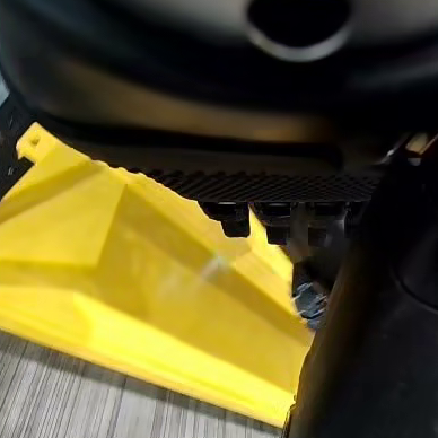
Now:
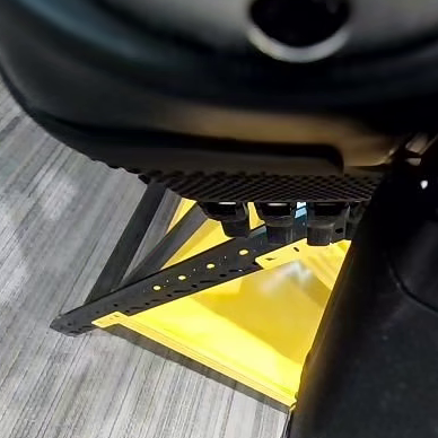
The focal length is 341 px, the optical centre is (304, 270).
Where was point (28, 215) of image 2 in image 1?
out of view
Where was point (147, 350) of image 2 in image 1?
out of view
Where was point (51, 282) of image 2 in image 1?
out of view
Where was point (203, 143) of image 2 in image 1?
on the gripper
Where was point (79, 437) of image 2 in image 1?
out of view
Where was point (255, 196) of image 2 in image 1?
on the gripper
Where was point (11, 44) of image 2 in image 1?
on the gripper
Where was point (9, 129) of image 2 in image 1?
out of view
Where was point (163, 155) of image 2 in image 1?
on the gripper
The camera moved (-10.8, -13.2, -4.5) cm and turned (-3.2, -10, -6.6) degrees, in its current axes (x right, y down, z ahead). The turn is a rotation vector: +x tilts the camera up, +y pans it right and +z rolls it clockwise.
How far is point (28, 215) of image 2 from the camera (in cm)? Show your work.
In image 1: out of view, so can't triangulate
Estimated depth ≈ 62.2 cm
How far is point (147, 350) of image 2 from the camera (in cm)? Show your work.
In image 1: out of view, so can't triangulate
Estimated depth ≈ 74.3 cm
